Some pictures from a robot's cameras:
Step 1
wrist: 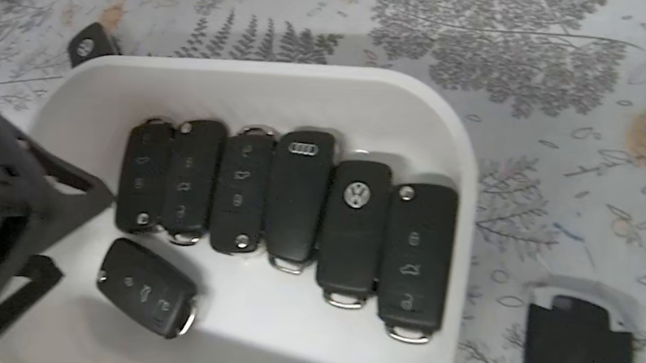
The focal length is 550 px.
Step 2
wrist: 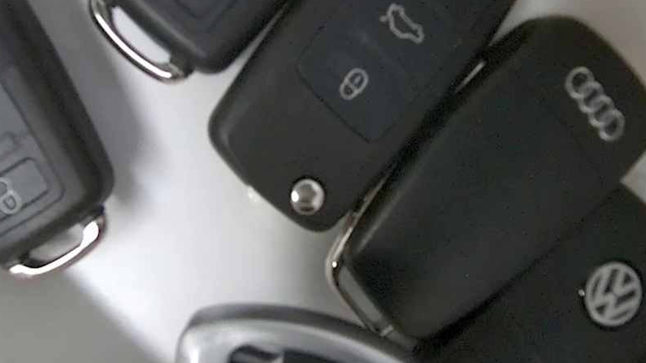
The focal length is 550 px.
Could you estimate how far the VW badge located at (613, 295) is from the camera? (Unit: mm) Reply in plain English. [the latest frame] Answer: Close to 111 mm.
